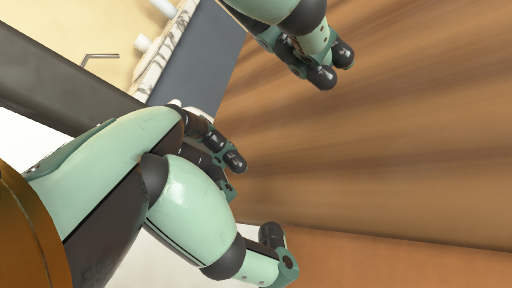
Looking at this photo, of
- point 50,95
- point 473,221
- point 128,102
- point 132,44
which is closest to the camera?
point 473,221

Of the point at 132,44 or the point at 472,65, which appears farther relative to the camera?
the point at 132,44

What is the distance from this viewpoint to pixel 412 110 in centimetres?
15.2

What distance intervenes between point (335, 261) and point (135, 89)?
1070 millimetres

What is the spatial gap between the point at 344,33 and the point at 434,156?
152mm

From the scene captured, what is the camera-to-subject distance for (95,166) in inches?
2.42

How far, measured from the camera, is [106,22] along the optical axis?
1200 millimetres

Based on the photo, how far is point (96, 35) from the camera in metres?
1.163

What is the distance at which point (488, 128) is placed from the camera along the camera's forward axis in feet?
0.394

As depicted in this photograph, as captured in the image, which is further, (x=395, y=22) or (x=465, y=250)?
(x=395, y=22)

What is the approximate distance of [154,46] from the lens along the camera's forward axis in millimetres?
1099

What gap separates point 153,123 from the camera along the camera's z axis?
90 mm

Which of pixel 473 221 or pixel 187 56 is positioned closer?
pixel 473 221

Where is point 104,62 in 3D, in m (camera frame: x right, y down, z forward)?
(-0.704, -0.379, 1.169)

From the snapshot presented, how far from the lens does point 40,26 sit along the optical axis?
102.8cm

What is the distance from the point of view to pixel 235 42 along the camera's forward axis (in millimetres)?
1405

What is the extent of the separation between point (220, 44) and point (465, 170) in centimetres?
135.6

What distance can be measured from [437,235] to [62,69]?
26.8cm

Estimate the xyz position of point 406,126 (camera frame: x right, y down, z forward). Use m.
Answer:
(0.090, -0.010, 0.150)

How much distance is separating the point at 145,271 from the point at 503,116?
96.1 cm

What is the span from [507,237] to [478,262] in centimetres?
1.8

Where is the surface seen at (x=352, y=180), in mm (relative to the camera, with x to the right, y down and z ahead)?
(61, 23, 158)

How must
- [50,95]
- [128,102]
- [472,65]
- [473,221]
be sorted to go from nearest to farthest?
[473,221]
[472,65]
[50,95]
[128,102]
